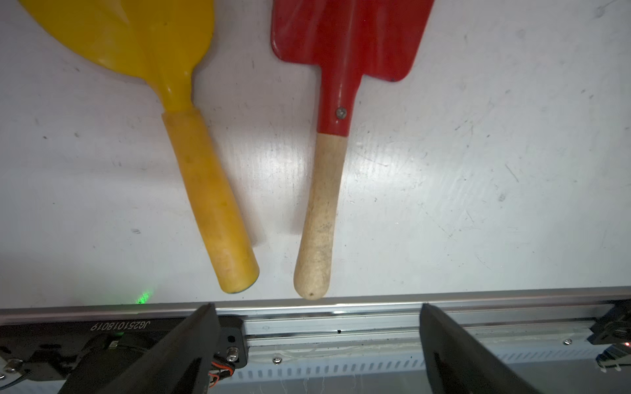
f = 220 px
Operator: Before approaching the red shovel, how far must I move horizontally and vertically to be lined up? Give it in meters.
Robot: The offset is 0.019 m right and 0.102 m up.
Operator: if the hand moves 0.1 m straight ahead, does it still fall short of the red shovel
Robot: no
